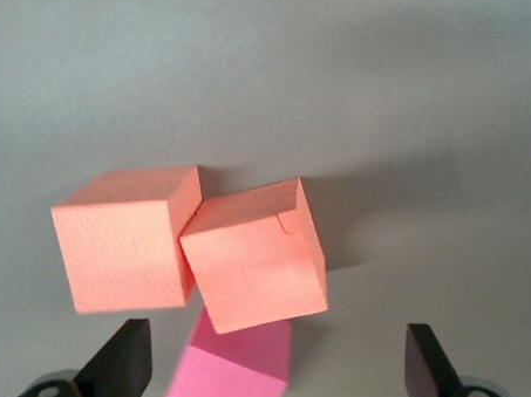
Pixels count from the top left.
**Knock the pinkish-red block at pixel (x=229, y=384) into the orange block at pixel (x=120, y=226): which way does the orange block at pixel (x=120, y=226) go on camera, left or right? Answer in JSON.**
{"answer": "left"}

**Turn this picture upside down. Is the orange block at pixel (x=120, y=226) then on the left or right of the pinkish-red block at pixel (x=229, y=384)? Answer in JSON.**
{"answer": "right"}

